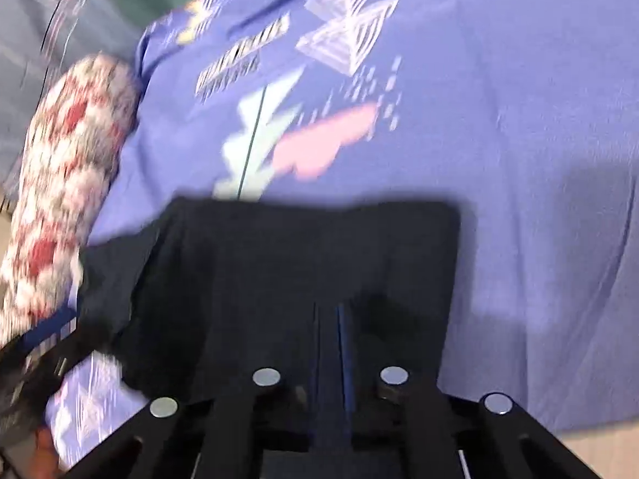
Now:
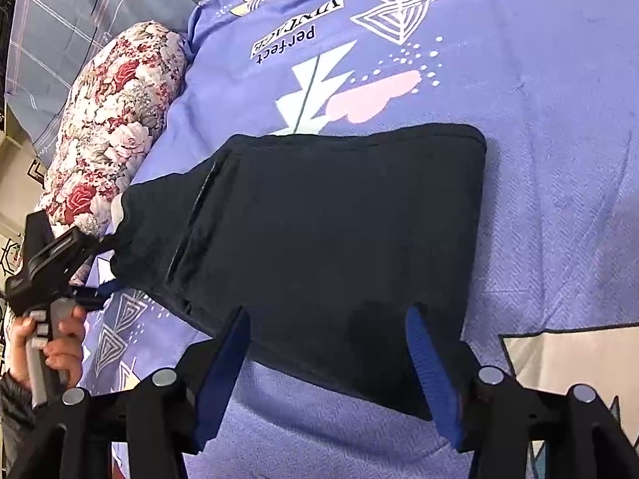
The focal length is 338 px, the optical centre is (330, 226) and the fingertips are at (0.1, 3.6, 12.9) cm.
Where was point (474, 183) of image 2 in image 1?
[445, 264]
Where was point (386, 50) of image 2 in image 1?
[336, 81]
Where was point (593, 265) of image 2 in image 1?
[586, 360]
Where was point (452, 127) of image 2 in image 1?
[416, 198]
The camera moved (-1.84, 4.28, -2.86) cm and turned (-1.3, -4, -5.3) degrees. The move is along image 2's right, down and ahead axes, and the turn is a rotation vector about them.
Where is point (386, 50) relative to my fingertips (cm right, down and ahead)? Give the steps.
Same point in image 1: (336, 81)
Lens distortion: too large to triangulate
Depth by eye ≈ 28.4 cm
Right of the camera ≈ 5.2 cm
Down from the camera ≈ -16.6 cm
From the fingertips = (right, down, depth) − fingertips = (5.2, -16.6, 28.4) − (0.1, 3.6, 12.9) = (5.1, -20.2, 15.5) cm
Between the fingers? no
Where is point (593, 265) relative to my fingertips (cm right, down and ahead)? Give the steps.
Same point in image 1: (586, 360)
Lens distortion: too large to triangulate
Depth by eye ≈ 12.0 cm
Right of the camera ≈ 12.2 cm
Down from the camera ≈ 1.8 cm
From the fingertips = (right, down, depth) − fingertips = (12.2, 1.8, 12.0) − (0.1, 3.6, 12.9) = (12.1, -1.8, -0.9) cm
Between the fingers? no
